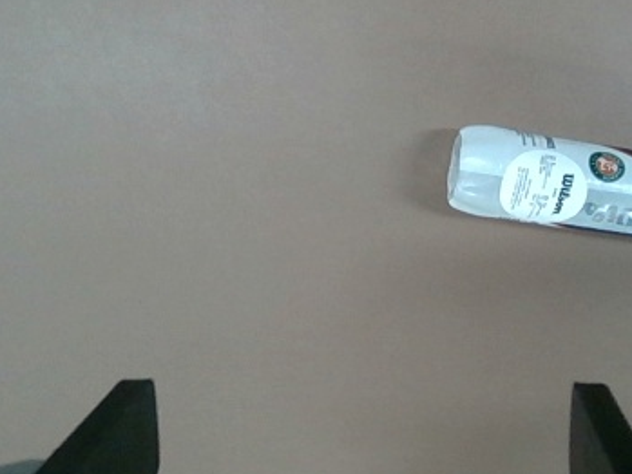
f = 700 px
**Do you know how far the fingertips are from the can at (513, 174)? Use centimetres. Digits only.**
39.9

